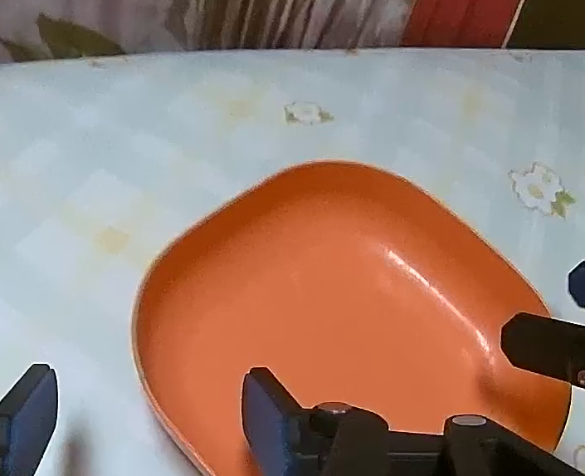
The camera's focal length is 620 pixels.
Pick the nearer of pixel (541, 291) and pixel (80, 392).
Pixel (80, 392)
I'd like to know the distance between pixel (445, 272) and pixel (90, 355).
Approximately 14.3 cm
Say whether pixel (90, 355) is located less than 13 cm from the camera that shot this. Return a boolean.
False
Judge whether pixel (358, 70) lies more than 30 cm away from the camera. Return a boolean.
True
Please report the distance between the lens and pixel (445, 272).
Approximately 25.0 cm
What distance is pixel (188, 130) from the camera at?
Approximately 28.7 cm
